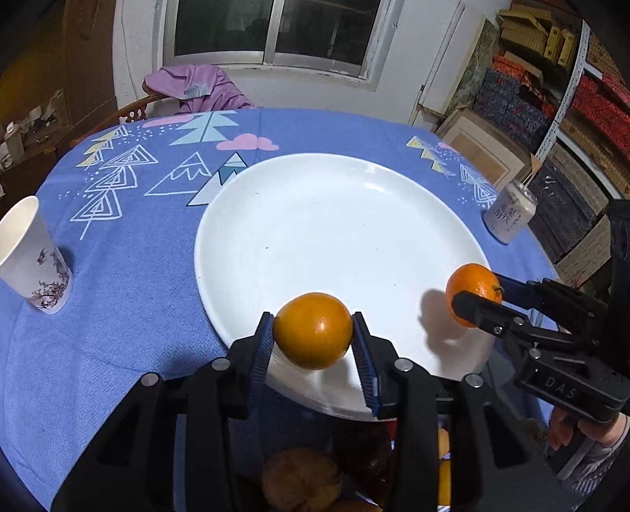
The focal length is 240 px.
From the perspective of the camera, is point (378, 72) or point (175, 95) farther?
point (378, 72)

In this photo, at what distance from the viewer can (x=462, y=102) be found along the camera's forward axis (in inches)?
41.93

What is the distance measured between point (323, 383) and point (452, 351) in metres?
0.106

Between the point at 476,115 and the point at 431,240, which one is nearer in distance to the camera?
the point at 431,240

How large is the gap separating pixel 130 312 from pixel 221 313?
0.286 ft

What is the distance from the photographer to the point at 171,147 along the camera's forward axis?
0.905ft

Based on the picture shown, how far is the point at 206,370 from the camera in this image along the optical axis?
73mm

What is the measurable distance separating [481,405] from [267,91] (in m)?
1.308

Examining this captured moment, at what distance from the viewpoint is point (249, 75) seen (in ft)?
2.956

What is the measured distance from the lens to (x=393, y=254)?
0.702 ft

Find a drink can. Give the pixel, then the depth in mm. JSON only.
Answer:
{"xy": [511, 216], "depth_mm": 257}

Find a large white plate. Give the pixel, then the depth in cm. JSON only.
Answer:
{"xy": [315, 221], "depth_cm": 22.1}

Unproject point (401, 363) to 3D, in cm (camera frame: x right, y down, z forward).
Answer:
(3.3, 3.8, 7.8)

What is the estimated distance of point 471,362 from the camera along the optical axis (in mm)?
132

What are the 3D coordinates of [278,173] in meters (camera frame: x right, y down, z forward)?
(-0.032, -0.084, 0.224)

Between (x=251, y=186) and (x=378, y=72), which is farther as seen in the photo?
(x=378, y=72)

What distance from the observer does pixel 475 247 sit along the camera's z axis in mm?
206

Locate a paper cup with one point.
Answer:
[34, 260]

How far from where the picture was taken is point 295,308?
0.109m

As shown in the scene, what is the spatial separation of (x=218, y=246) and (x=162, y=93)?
3.047 ft
